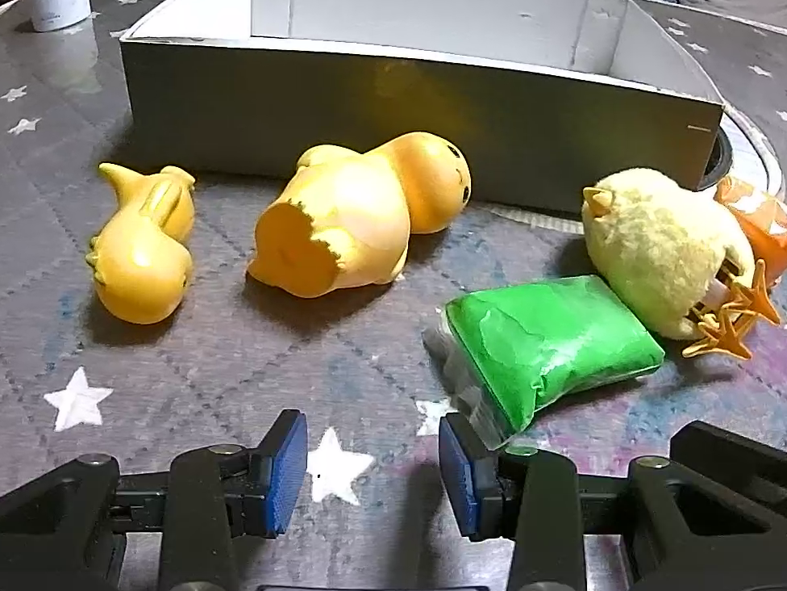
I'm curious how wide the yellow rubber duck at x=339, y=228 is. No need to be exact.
about 2 inches
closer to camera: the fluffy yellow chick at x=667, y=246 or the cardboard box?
the fluffy yellow chick
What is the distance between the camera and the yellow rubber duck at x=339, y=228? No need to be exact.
about 8 inches
